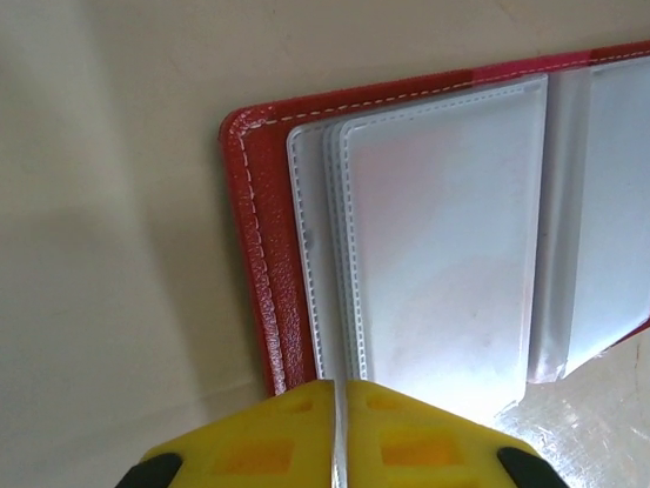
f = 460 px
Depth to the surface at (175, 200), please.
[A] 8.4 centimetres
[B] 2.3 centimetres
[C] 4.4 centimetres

A

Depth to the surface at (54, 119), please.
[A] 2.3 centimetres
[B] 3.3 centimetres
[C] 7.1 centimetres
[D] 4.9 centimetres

C

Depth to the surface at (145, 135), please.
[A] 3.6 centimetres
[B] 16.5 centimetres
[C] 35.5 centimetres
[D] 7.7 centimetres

D

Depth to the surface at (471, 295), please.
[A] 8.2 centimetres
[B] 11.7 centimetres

B

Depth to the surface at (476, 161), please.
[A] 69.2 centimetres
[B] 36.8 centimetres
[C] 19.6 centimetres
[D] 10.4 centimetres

D

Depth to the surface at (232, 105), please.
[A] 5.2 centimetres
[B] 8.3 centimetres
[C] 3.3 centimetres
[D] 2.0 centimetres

B

